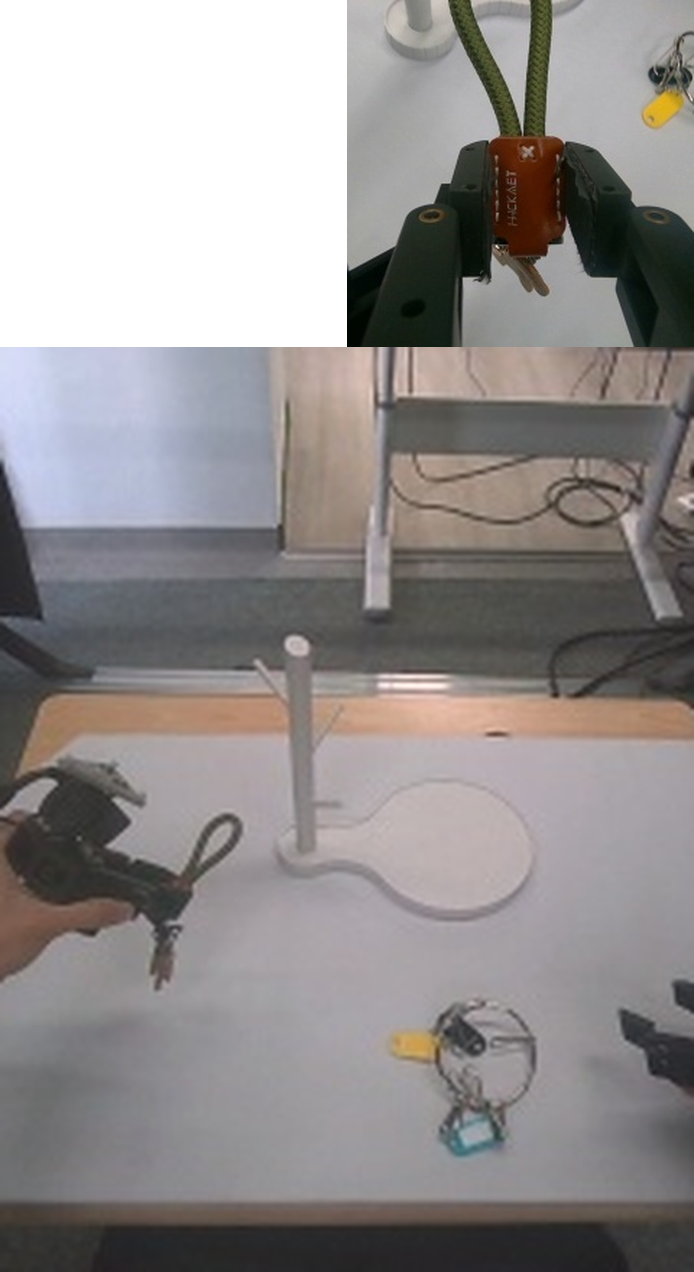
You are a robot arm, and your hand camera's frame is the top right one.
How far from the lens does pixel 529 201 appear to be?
96 mm

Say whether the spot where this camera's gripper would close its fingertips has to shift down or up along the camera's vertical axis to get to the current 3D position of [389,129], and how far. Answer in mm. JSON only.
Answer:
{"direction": "up", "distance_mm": 30}

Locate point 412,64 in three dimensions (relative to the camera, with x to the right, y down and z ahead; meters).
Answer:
(-0.091, -0.092, 0.261)

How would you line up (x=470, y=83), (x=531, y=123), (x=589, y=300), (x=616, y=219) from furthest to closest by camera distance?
(x=470, y=83) > (x=589, y=300) > (x=531, y=123) > (x=616, y=219)

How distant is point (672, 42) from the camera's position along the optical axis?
1.092 ft

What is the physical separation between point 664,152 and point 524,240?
23.8cm

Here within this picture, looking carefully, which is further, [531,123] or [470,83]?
[470,83]

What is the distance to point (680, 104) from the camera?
11.96 inches

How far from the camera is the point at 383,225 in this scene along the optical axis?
0.223 m

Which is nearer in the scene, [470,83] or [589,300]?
[589,300]

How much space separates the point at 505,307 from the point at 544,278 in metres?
0.036

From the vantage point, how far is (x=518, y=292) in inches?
9.09

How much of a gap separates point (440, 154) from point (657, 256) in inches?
8.15

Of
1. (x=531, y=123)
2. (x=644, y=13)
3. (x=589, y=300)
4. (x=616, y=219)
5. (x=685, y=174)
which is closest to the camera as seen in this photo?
(x=616, y=219)

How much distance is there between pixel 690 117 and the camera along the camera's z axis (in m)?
0.310

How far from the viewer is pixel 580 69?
0.297m

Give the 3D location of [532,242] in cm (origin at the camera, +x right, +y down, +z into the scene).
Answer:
(0.4, 2.1, 9.7)

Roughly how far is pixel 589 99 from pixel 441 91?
13.2 cm

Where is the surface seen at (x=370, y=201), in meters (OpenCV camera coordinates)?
(-0.110, 0.021, 0.225)

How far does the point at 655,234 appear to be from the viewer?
6.9 centimetres

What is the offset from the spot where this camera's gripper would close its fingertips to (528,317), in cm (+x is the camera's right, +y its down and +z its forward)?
(0.5, 10.9, 12.0)

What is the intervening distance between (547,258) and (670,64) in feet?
0.720

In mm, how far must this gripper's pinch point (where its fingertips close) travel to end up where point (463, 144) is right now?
153

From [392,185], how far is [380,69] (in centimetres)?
9.9

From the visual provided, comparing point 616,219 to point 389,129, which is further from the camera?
point 389,129

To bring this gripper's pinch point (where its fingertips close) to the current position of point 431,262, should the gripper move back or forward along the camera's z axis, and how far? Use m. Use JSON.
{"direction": "back", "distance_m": 0.049}

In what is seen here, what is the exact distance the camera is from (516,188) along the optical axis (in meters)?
0.096
